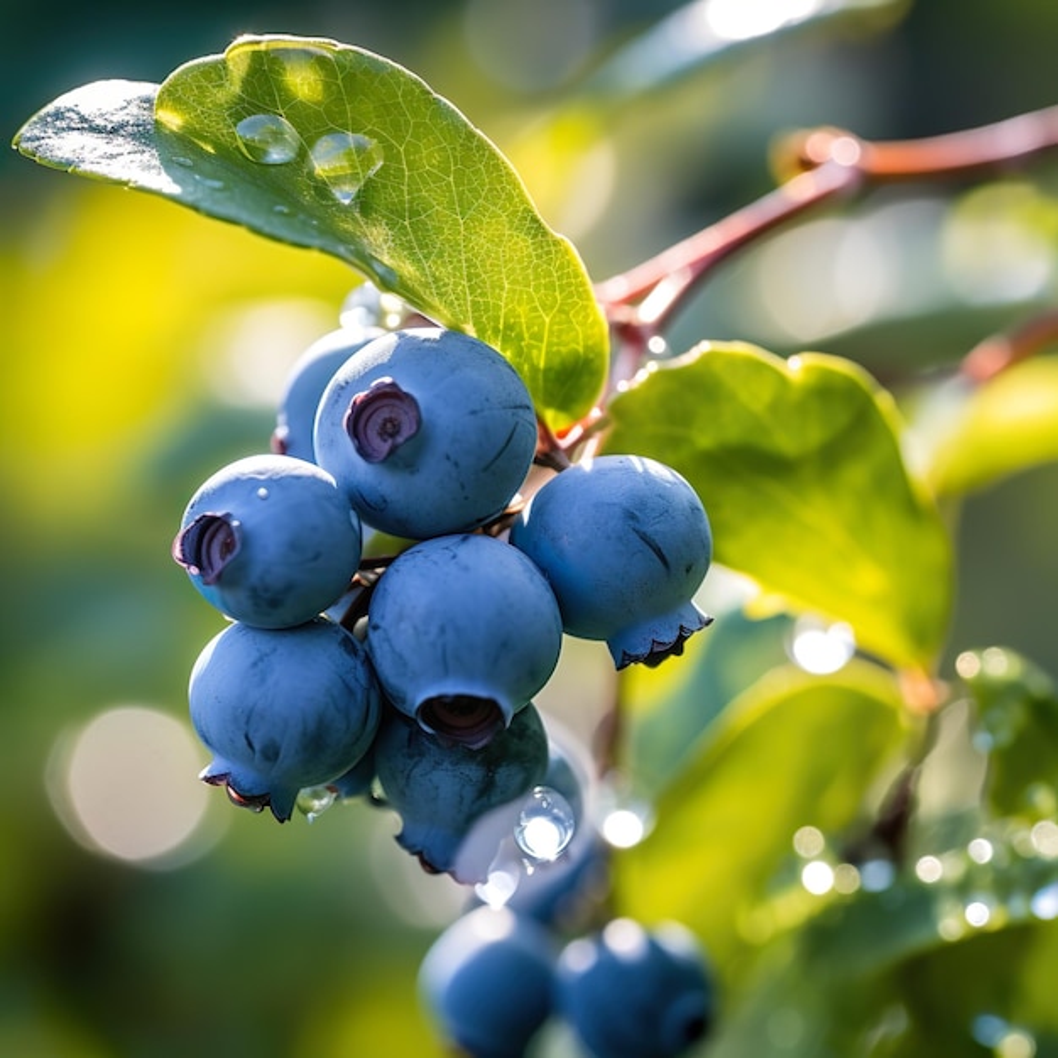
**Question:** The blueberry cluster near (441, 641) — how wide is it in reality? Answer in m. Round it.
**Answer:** approximately 0.04 meters

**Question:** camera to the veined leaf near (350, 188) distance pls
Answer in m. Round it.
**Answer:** approximately 0.15 meters

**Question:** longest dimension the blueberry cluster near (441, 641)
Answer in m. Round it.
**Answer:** approximately 0.05 meters

